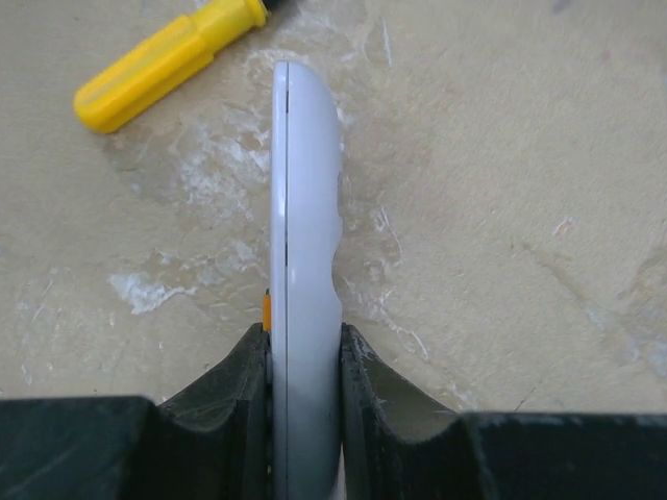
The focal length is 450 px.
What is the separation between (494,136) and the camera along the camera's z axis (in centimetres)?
18.3

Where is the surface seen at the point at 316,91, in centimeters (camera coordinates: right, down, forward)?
(-0.5, -4.1, 11.7)

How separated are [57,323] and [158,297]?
41 millimetres

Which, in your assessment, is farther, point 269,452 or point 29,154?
point 29,154

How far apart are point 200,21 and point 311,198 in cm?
9.9

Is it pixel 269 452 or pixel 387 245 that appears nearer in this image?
pixel 269 452

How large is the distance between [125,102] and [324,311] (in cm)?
11.5

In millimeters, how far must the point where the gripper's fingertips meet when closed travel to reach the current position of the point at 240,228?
55

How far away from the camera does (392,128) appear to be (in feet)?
0.596

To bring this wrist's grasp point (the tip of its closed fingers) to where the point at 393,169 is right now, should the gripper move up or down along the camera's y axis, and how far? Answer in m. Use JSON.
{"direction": "up", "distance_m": 0.060}

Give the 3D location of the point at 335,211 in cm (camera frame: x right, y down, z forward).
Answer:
(0.0, -1.0, 12.0)

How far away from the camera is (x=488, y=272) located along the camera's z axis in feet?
0.585

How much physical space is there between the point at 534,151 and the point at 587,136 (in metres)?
0.022

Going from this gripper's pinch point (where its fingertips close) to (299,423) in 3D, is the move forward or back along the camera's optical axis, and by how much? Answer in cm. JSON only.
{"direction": "back", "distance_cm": 3.8}

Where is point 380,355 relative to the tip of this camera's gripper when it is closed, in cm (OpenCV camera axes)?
(2.6, 1.2, 2.7)

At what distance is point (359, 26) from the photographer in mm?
185

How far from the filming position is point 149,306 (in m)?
0.173

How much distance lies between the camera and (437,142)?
0.182 metres

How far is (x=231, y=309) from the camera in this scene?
174 mm

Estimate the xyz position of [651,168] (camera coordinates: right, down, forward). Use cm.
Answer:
(12.6, -3.2, 18.4)

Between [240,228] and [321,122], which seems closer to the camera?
[321,122]

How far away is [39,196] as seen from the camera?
0.175 m

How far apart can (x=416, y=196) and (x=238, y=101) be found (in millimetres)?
81

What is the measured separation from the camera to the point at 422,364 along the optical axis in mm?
175

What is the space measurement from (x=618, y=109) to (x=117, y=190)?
20.3 cm
